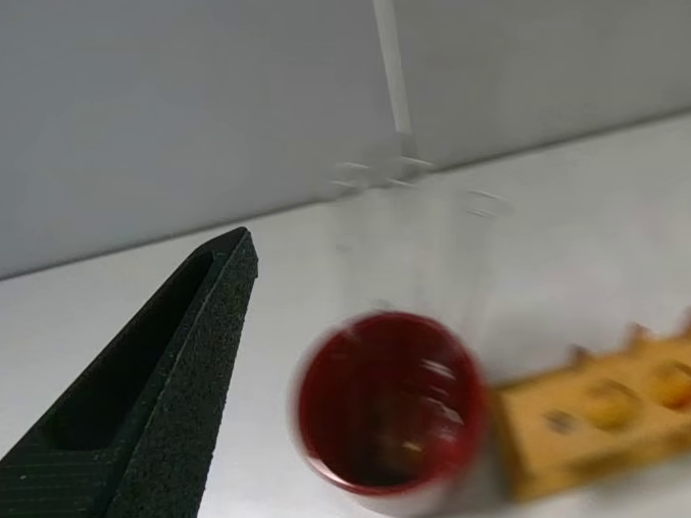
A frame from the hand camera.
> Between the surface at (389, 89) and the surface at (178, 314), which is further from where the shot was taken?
The surface at (389, 89)
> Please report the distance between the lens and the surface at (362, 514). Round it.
35 cm
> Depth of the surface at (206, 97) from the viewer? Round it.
36 cm
